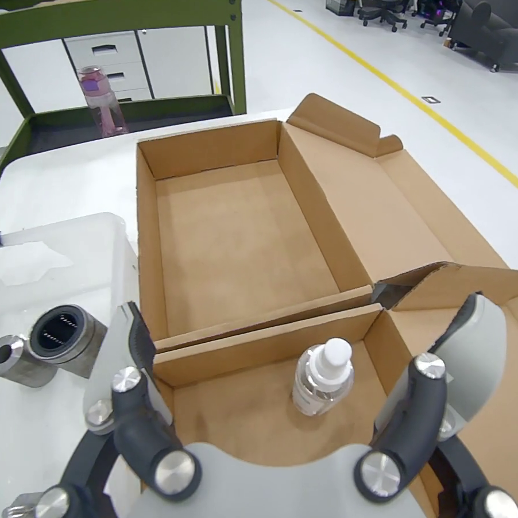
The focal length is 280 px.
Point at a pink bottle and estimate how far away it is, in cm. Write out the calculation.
Position in the image: (99, 100)
Edges: (89, 107), (115, 95)
Size in the image = √((115 - 89)² + (107 - 95)²) = 29 px
Actual size ≈ 7.3 cm
Depth = focal length × actual size / size in the image = 280 × 7.3 / 29 = 70.5 cm
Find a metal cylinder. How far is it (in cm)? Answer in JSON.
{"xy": [10, 359], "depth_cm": 23.3}
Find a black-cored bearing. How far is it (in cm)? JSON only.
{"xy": [61, 333], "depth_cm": 25.1}
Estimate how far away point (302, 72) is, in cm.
218.5
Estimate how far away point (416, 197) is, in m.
0.468
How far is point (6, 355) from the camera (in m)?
0.243
